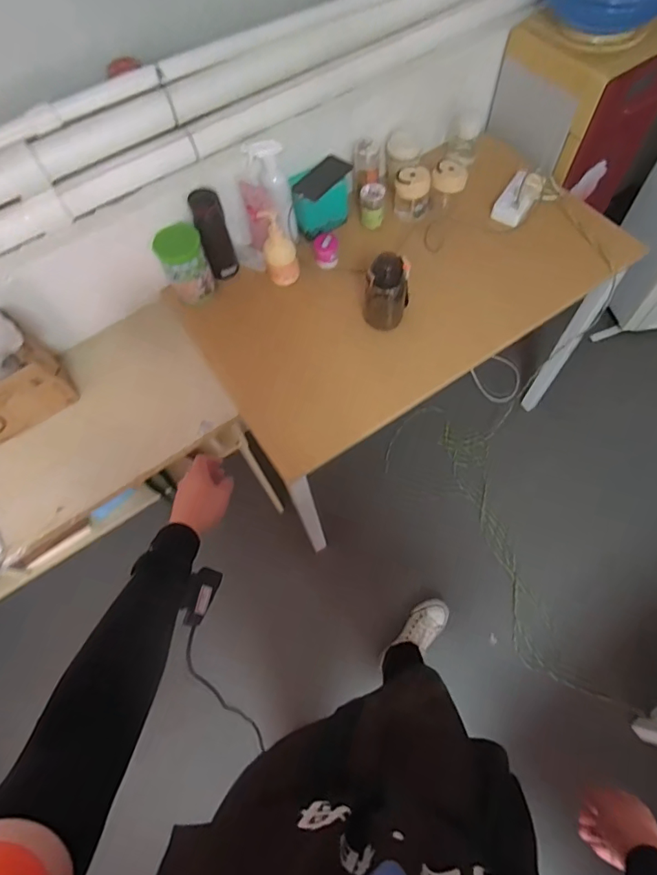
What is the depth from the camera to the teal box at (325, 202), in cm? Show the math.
Edge pixels: (328, 155), (328, 232)
Physical span across the line of sight ~ 17.9 cm
Apparent span = 232 - 155 = 77 px
Focal length ~ 470 px
Distance = focal length * physical span / apparent span = 470 * 17.9 / 77 = 109.3 cm
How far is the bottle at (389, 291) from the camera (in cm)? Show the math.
Edge pixels: (391, 251), (382, 331)
Physical span across the line of sight ~ 16.2 cm
Apparent span = sqrt((391 - 382)**2 + (331 - 251)**2) = 81 px
Distance = focal length * physical span / apparent span = 470 * 16.2 / 81 = 94.0 cm
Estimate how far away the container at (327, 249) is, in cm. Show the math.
Edge pixels: (325, 232), (325, 269)
Physical span across the line of sight ~ 8.5 cm
Apparent span = 269 - 232 = 37 px
Distance = focal length * physical span / apparent span = 470 * 8.5 / 37 = 108.0 cm
